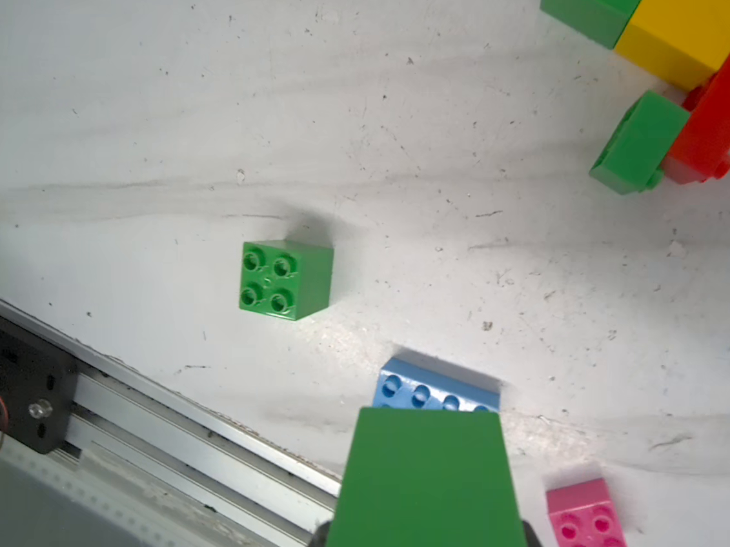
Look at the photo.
In camera coordinates, the loose green brick near x=284, y=280 has a depth of 21.4 centimetres.
The camera is separated from the spot at x=51, y=411 by 31.6 centimetres.
Measured from the camera, the spot at x=363, y=74 is 23.3 centimetres away.
The green cube near x=426, y=480 has a depth from the camera of 7.7 centimetres.
From where the picture was taken, the table near x=491, y=112 is about 21.3 centimetres away.
